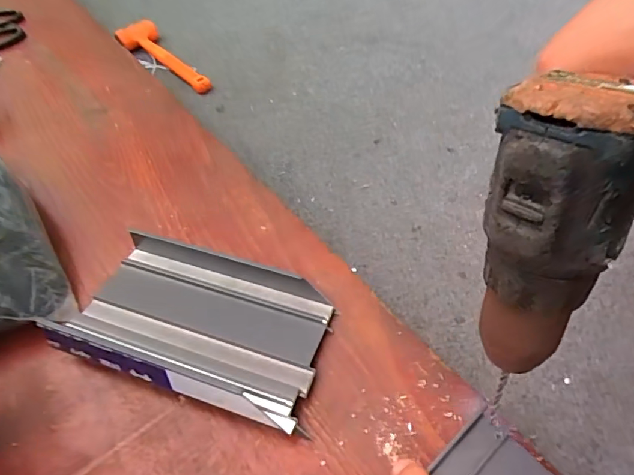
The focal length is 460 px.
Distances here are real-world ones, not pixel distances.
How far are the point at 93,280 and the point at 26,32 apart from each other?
488 millimetres

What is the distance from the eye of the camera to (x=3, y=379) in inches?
13.33

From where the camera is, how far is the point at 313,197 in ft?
2.19

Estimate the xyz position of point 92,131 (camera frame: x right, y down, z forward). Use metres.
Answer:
(-0.252, -0.120, 0.520)

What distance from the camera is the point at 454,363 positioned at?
50.3 centimetres

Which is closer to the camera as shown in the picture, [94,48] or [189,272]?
[189,272]

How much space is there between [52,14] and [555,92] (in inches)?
30.22

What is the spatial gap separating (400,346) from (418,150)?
454mm

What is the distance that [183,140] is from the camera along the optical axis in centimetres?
49.3

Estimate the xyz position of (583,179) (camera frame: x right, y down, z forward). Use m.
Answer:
(0.097, -0.021, 0.169)

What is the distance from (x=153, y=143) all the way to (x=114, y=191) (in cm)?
7.1

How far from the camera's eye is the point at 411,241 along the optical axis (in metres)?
0.61

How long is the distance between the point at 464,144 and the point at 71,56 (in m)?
0.58

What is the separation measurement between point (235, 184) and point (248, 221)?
50mm

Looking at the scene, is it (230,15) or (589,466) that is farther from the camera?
(230,15)

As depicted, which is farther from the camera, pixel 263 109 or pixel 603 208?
pixel 263 109

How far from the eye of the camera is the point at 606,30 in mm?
199

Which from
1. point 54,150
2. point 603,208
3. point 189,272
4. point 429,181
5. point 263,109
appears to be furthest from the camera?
point 263,109

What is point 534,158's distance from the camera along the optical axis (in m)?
0.17

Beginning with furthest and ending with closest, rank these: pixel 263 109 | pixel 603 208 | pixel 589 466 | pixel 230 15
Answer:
pixel 230 15 > pixel 263 109 > pixel 589 466 > pixel 603 208

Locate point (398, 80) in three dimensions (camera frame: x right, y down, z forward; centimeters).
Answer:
(15.2, -29.2, 86.0)

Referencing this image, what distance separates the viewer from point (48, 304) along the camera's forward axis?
35.2 cm

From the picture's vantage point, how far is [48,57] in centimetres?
61.7
